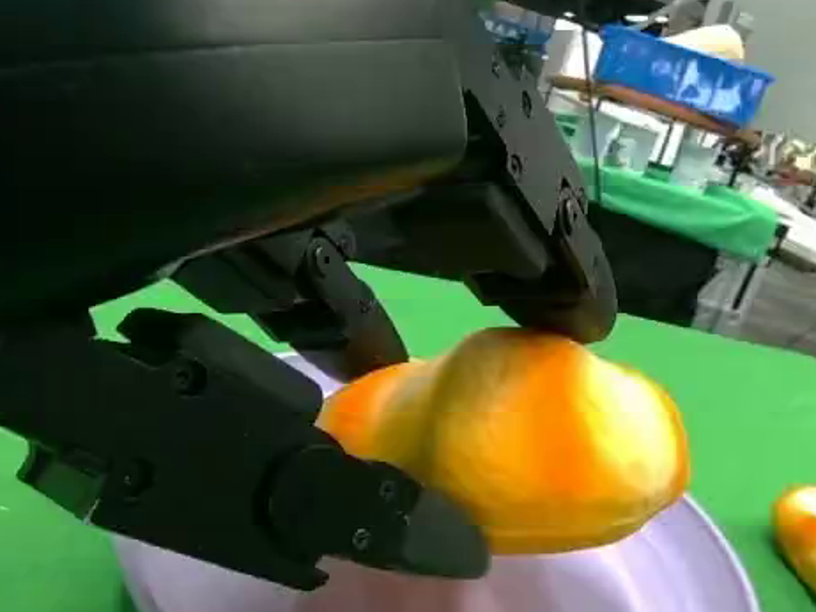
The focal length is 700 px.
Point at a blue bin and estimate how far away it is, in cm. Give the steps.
Position in the image: (641, 62)
Edge pixels: (602, 51), (760, 102)
Apparent span = √((760 - 602)² + (102 - 51)²) = 166 px
Actual span ≈ 22.4 cm
Distance from the camera = focal length × actual span / apparent span = 700 × 22.4 / 166 = 94.5 cm
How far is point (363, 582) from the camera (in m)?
0.208
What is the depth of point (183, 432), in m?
0.091
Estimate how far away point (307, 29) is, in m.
0.069
